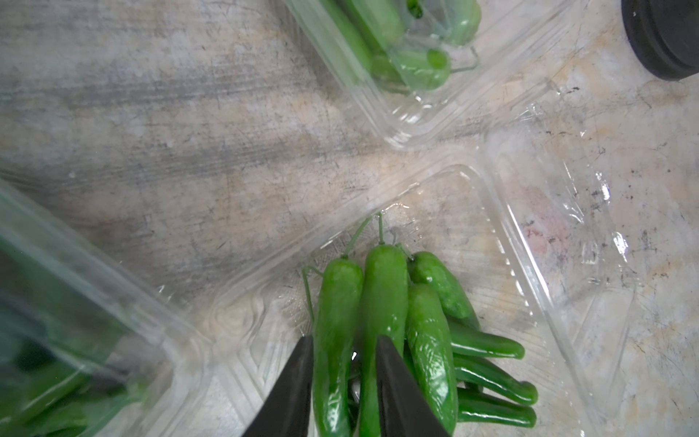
To line up with the container at [447, 204], the gripper should sidestep right.
As seen in the photo, from the small green pepper at [477, 370] the gripper is off to the left.
The container at [447, 204] is the target; the vertical direction the small green pepper at [477, 370] needs to travel in the image is up.
